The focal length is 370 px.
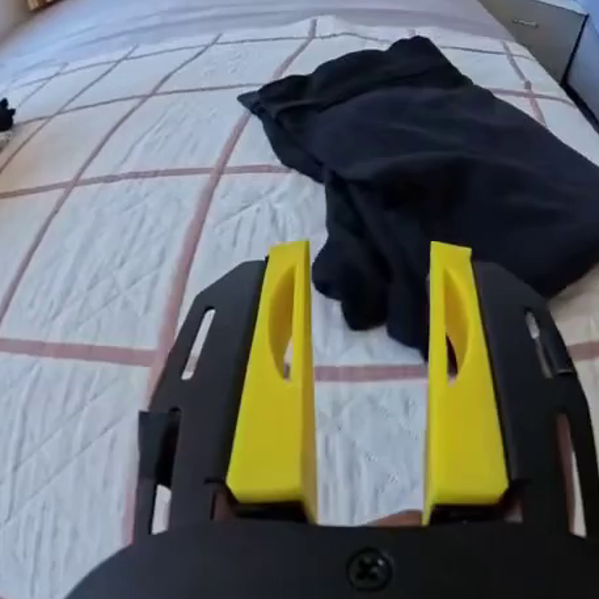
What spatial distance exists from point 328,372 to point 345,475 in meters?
0.064

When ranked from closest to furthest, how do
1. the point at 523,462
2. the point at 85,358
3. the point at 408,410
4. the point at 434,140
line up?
the point at 523,462 → the point at 408,410 → the point at 85,358 → the point at 434,140

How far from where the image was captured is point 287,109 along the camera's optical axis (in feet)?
1.172

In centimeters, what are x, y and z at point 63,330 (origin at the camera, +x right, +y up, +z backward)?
(-18.9, -2.4, -26.6)

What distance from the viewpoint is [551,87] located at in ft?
1.383

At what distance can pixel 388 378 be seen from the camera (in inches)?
8.57

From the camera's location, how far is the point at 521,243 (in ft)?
0.751

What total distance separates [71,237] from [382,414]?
322 millimetres

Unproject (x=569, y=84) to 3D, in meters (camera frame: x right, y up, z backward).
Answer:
(1.260, 1.075, -1.270)

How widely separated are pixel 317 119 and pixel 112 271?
0.802 ft

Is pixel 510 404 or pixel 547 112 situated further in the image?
pixel 547 112

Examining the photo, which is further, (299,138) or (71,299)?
(299,138)

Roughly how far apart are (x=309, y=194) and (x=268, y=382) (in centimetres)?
26.3

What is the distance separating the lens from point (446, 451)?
0.061 metres

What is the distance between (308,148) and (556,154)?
246 mm

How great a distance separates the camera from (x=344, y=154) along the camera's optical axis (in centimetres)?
31.3

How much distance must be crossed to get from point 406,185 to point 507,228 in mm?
83

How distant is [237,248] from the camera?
0.292 meters

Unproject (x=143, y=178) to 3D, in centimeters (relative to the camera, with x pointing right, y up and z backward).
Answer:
(-16.6, 12.2, -36.0)

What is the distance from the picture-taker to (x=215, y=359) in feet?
0.280

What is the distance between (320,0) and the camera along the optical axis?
0.708 meters

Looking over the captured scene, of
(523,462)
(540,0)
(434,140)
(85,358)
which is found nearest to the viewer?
(523,462)

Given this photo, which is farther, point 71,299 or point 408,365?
point 71,299
